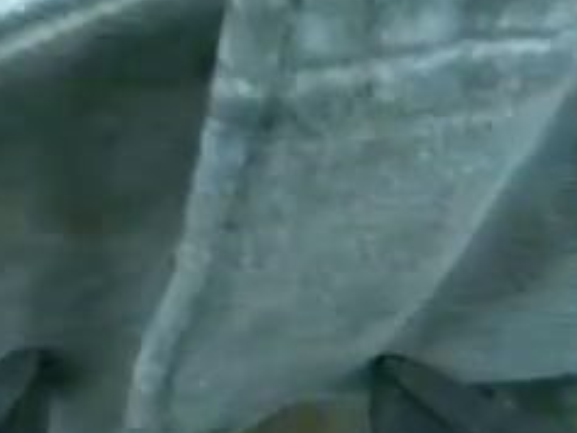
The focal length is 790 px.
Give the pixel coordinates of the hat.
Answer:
[531,125]

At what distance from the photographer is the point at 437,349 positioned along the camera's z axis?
114 mm

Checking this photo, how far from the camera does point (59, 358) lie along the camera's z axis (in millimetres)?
106

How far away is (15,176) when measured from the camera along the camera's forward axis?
0.292 ft

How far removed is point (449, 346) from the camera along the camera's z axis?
4.51 inches
